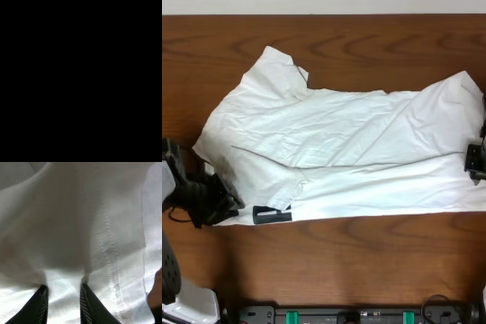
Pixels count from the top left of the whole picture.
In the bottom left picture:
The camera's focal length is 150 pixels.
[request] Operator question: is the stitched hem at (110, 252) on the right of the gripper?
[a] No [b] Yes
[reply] b
